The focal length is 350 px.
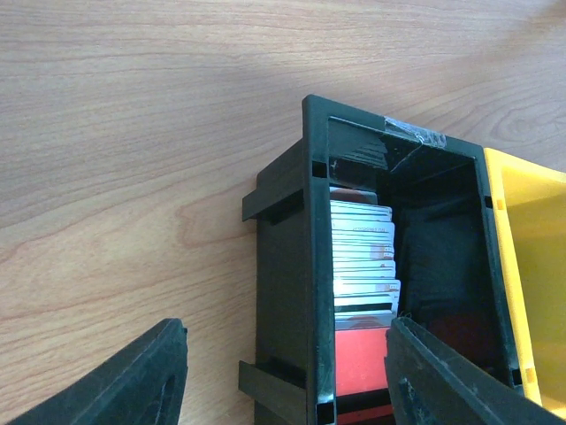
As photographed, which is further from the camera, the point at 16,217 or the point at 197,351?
the point at 197,351

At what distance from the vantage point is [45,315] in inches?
5.99

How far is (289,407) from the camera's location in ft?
0.44

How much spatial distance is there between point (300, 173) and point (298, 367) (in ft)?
0.26

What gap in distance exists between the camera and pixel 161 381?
8.4cm

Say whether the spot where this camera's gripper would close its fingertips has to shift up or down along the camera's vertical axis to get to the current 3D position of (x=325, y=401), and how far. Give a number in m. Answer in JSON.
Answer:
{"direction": "down", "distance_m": 0.029}

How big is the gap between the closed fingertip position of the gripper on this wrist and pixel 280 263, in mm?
74

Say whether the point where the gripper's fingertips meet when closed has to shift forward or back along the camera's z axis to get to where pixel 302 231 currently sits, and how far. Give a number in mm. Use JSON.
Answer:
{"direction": "forward", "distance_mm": 52}

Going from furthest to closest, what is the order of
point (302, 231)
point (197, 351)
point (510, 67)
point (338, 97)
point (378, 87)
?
point (510, 67), point (378, 87), point (338, 97), point (197, 351), point (302, 231)

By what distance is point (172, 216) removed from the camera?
0.19 metres

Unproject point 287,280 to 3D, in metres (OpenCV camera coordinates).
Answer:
(0.004, 0.030, 0.158)

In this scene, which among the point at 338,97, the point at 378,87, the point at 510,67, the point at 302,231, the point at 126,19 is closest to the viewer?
the point at 302,231

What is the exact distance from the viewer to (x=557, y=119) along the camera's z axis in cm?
43.1

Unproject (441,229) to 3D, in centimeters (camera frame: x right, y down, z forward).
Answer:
(9.7, 1.0, 20.6)

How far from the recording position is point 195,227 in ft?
0.63

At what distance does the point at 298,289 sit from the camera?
0.15 meters

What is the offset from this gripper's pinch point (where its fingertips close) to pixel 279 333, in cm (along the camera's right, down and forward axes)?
(-0.1, 2.1, 6.6)

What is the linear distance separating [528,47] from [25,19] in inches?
21.00

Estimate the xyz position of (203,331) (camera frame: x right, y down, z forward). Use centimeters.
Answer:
(-4.0, 6.2, 18.2)

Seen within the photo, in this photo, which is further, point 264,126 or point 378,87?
point 378,87

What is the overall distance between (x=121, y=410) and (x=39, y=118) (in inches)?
6.30

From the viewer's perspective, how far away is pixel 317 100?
0.15 metres

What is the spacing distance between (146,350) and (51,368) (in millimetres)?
108

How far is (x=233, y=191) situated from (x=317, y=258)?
9.4 cm

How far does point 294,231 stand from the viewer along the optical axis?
155mm

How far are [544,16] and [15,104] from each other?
2.086 ft
